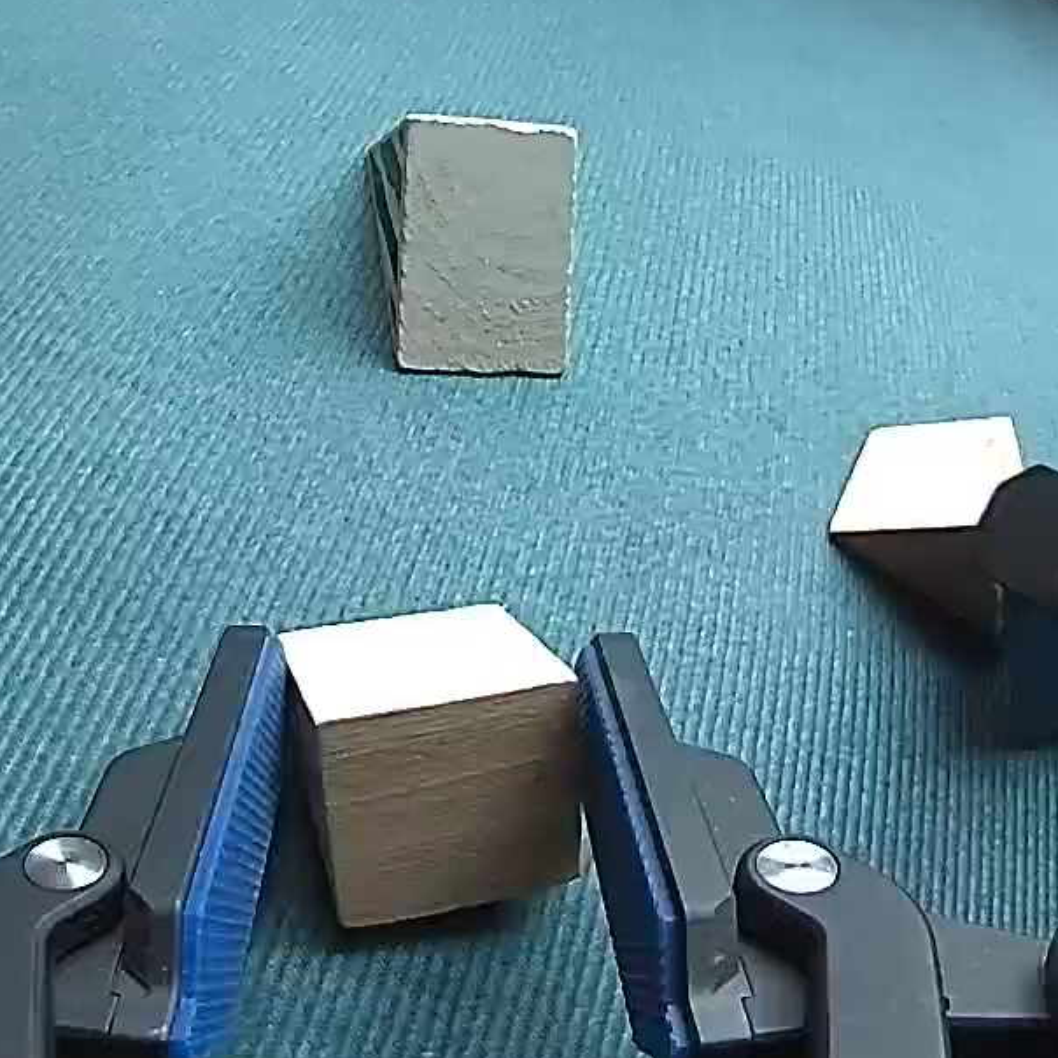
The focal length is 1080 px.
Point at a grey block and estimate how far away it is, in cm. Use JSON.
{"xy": [473, 198], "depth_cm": 18.1}
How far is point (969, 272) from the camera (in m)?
0.239
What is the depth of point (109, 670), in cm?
13.2
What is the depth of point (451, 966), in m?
0.115
